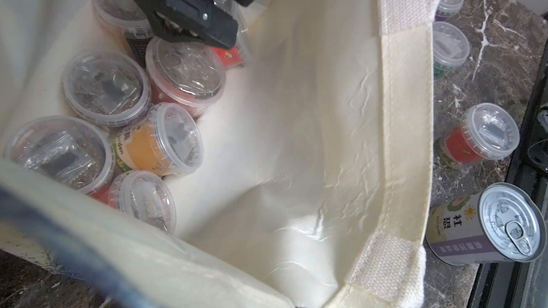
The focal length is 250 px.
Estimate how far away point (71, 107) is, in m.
0.218
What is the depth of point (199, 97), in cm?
24.6
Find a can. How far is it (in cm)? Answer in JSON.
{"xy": [490, 226], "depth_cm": 24.3}
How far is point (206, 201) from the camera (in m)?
0.262
